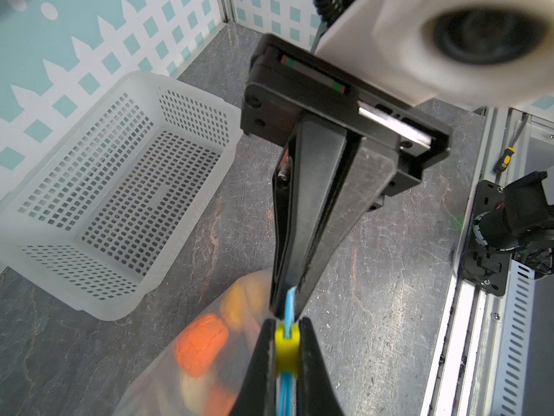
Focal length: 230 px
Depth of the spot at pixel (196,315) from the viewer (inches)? 15.5
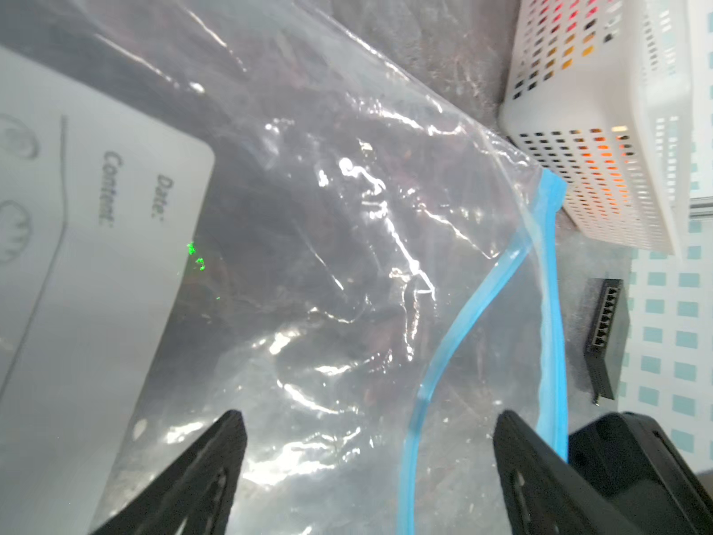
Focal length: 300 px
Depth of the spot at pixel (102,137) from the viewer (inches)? 4.2
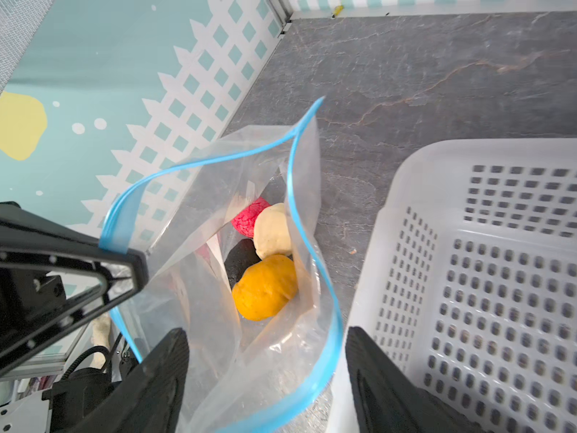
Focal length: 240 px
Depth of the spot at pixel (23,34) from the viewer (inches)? 9.8
